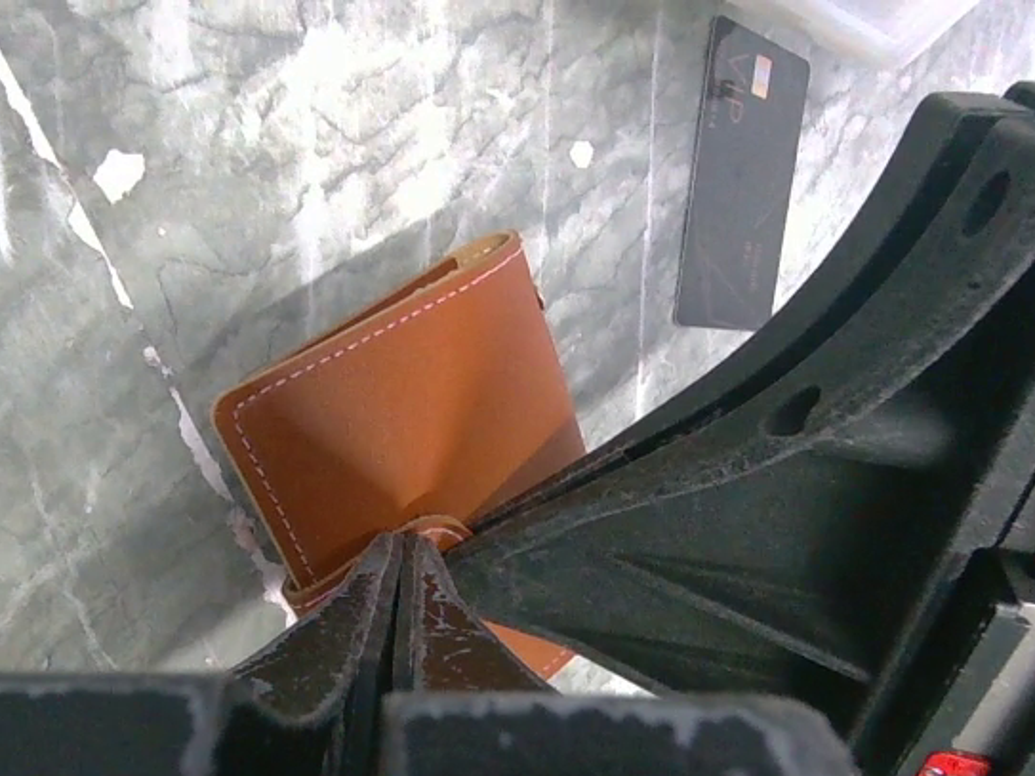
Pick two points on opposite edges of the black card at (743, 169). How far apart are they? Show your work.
True span ~ 8.4 cm
Endpoints: (721, 326), (762, 39)
Apparent span = sqrt((762 - 721)**2 + (326 - 39)**2) = 290 px
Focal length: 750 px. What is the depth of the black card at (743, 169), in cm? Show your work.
Distance from the camera = focal length * true span / apparent span = 750 * 8.4 / 290 = 21.7 cm
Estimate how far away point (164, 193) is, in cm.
12.8
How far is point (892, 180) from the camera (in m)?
0.114
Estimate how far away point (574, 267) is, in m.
0.192
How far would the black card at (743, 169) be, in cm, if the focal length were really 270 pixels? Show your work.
Distance from the camera = focal length * true span / apparent span = 270 * 8.4 / 290 = 7.8 cm
